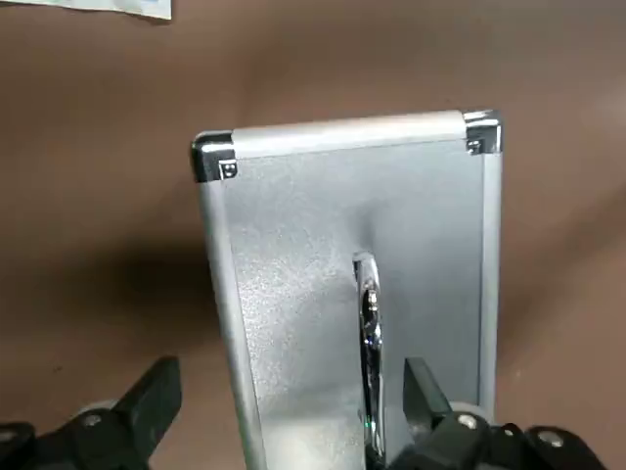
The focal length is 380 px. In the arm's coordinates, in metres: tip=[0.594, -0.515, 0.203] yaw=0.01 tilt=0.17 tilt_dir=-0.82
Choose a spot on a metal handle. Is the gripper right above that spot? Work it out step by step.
Metal handle: at (366, 269)
Going straight down, the gripper lands at: (289, 311)
Offset right in the image ≈ 0.039 m
Offset up in the image ≈ 0.026 m
Image right, in the arm's axes = (cos(yaw), sin(yaw)) = (cos(0.01), sin(0.01)) = (1.000, 0.010)
Image up, in the arm's axes = (-sin(yaw), cos(yaw)) = (-0.010, 1.000)
Move = offset right × image right + offset up × image up = 0.039 × (1.000, 0.010) + 0.026 × (-0.010, 1.000) = (0.039, 0.026) m
New position = tip + move = (0.594, -0.515) + (0.039, 0.026) = (0.633, -0.489) m
Length of the move = √(0.039² + 0.026²) = 0.047 m
Lined up (within 0.02 m)? 0.047 ≥ 0.02, so no
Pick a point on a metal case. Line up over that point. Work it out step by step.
Metal case: at (398, 188)
Going straight down, the gripper lands at: (289, 311)
Offset right in the image ≈ 0.057 m
Offset up in the image ≈ 0.065 m
Image right, in the arm's axes = (cos(yaw), sin(yaw)) = (cos(0.01), sin(0.01)) = (1.000, 0.010)
Image up, in the arm's axes = (-sin(yaw), cos(yaw)) = (-0.010, 1.000)
Move = offset right × image right + offset up × image up = 0.057 × (1.000, 0.010) + 0.065 × (-0.010, 1.000) = (0.056, 0.066) m
New position = tip + move = (0.594, -0.515) + (0.056, 0.066) = (0.650, -0.449) m
Length of the move = √(0.056² + 0.066²) = 0.087 m
Lined up before moving (within 0.02 m)? 0.087 ≥ 0.02, so no
